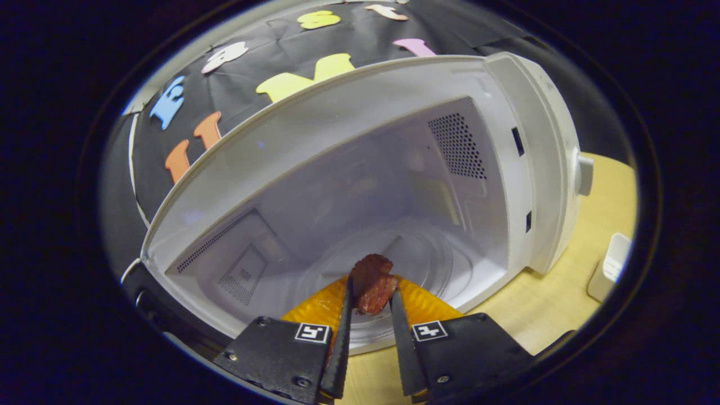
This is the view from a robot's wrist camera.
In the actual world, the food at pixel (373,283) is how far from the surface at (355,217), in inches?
Approx. 9.1 inches
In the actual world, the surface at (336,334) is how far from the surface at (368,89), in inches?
Approx. 4.7 inches
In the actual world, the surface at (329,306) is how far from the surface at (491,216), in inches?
Approx. 5.8 inches
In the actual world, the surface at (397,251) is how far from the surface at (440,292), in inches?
Approx. 3.9 inches
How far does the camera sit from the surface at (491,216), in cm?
Approx. 12.6 centimetres
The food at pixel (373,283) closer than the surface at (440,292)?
Yes
